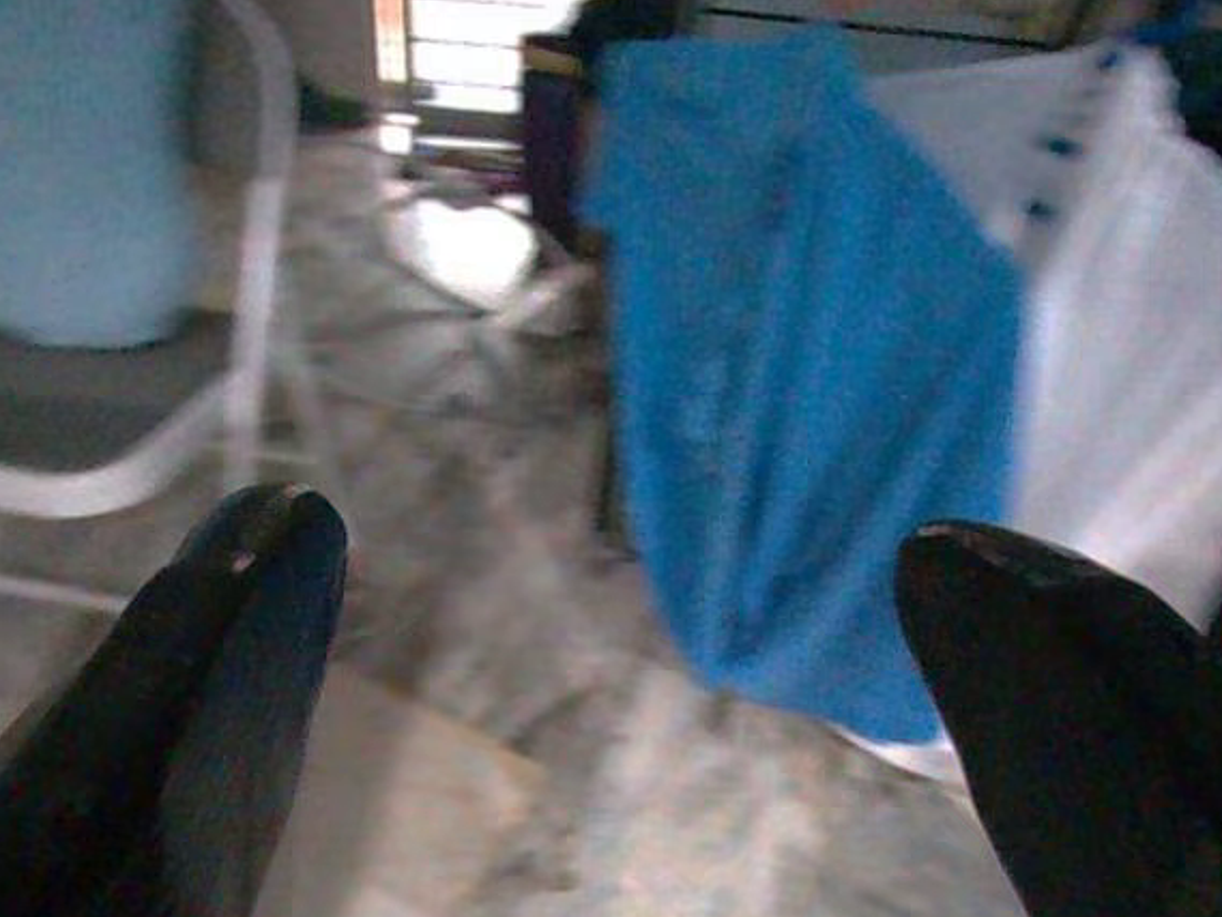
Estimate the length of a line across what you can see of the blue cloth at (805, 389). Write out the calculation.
Physical size ≈ 30.9 cm
Endpoints: (620, 403), (1012, 375)
Apparent size = √((1012 − 620)² + (403 − 375)²) = 393 px
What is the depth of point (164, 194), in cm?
81.7
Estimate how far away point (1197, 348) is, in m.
0.55
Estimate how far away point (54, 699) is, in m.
0.06
